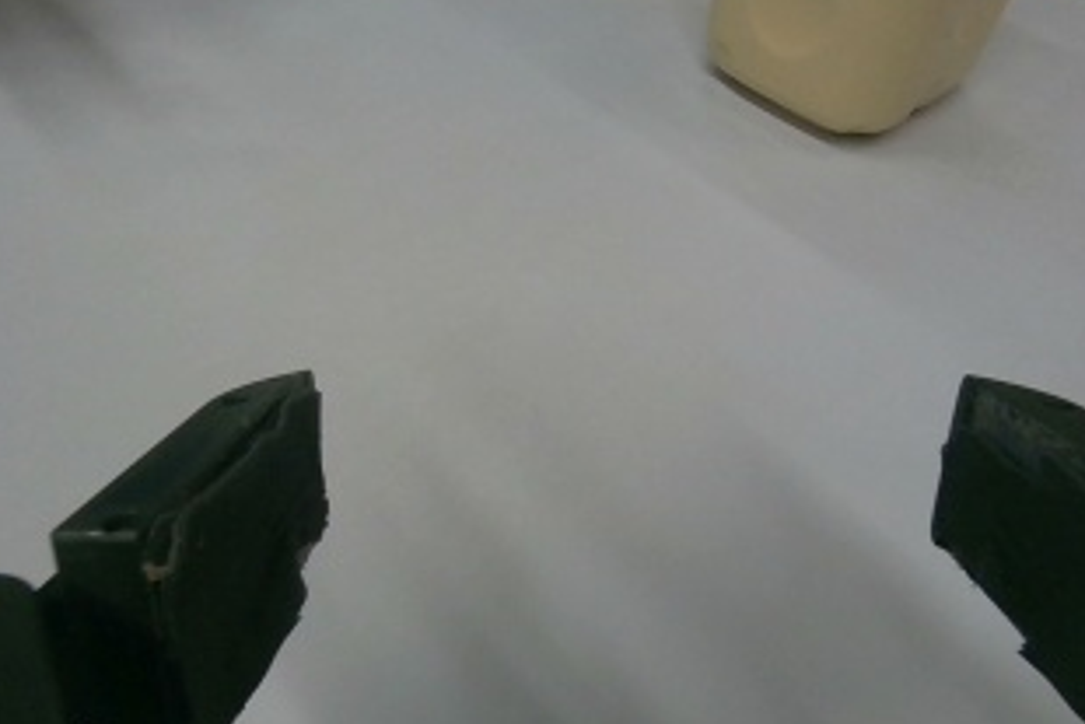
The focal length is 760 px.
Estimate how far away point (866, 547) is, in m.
0.175
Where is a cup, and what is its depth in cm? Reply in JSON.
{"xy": [859, 33], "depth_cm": 23.3}
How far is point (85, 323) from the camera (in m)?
0.215
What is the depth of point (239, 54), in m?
0.299
